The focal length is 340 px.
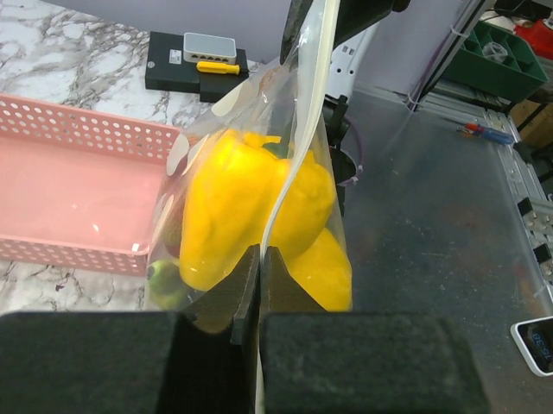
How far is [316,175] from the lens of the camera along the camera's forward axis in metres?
0.163

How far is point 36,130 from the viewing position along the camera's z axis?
0.495 meters

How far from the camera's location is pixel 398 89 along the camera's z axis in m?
0.818

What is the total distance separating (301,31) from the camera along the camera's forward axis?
0.436 feet

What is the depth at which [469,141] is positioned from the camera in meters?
0.788

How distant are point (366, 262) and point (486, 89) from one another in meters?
0.738

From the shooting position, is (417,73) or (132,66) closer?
(132,66)

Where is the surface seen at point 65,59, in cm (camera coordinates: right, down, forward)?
(-40.7, -29.0, 63.6)

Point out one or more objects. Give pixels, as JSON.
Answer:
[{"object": "zipper", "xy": [298, 147]}]

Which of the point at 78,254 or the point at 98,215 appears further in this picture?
the point at 98,215

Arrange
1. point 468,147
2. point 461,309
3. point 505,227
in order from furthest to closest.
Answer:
1. point 468,147
2. point 505,227
3. point 461,309

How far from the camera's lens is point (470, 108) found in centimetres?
88.1

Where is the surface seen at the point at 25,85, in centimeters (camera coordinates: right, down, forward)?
(-43.8, -21.7, 57.7)

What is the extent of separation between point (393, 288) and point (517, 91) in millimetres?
786

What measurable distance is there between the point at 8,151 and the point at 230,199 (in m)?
0.516

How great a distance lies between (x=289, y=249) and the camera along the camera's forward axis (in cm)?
16.9

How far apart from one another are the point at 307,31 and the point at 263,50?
0.715 meters

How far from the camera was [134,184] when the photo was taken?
517 millimetres
